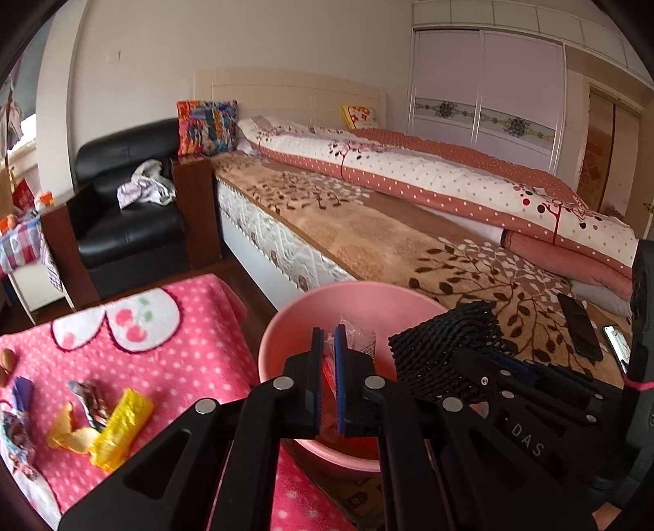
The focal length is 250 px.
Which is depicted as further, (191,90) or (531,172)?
(191,90)

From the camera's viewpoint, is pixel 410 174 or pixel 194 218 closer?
pixel 410 174

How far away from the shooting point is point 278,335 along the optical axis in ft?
0.787

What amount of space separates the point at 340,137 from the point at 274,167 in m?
0.696

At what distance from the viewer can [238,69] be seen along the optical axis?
1.211 m

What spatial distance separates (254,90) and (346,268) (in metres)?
1.604

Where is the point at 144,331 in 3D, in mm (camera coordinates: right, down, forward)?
(-228, 78, 246)

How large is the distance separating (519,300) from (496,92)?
8.298ft

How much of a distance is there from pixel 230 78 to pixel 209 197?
95.1 centimetres

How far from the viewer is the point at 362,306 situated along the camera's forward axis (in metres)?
0.316

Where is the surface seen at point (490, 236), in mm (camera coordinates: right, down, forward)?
(353, -70, 461)

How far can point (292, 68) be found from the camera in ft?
4.709

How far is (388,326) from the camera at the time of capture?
1.064ft

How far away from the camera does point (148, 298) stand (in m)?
0.281

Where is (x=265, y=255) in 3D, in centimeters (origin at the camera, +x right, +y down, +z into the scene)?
(-20.1, -4.3, 79.5)

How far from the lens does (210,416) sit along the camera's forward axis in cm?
6.0

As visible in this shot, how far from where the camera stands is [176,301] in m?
0.290

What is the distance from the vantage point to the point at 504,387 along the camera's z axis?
90 mm

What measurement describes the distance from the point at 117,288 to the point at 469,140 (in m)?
3.046

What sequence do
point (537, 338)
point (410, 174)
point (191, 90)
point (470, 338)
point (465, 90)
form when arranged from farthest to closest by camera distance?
1. point (465, 90)
2. point (191, 90)
3. point (410, 174)
4. point (537, 338)
5. point (470, 338)

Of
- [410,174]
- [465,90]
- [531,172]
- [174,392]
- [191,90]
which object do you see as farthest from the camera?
[465,90]

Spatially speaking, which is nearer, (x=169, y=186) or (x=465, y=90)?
(x=169, y=186)

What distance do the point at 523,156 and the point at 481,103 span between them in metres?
0.676
